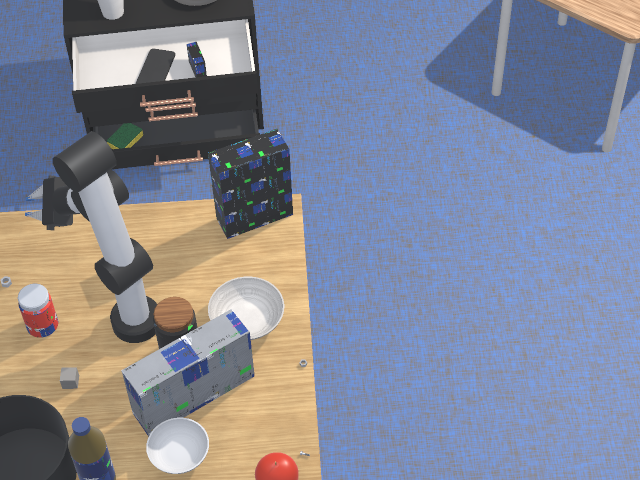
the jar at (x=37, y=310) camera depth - 8.2 feet
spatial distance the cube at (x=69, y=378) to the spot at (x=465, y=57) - 6.6 feet
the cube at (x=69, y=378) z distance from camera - 8.2 feet
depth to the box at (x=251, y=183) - 8.6 feet
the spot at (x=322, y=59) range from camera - 13.4 feet
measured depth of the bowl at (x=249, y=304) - 8.6 feet
